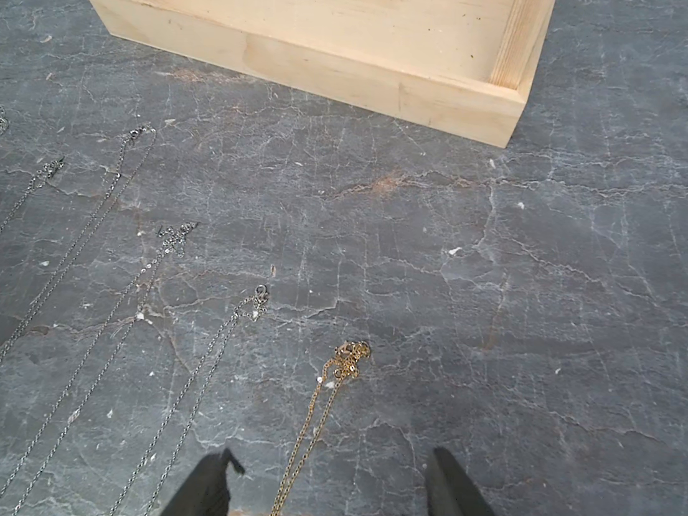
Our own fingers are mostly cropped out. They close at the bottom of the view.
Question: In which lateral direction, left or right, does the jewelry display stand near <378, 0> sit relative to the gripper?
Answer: Right.

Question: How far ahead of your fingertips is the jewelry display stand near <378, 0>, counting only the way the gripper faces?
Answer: 30 cm.

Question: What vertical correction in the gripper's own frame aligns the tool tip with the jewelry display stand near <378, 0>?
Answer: Up by 10 cm.

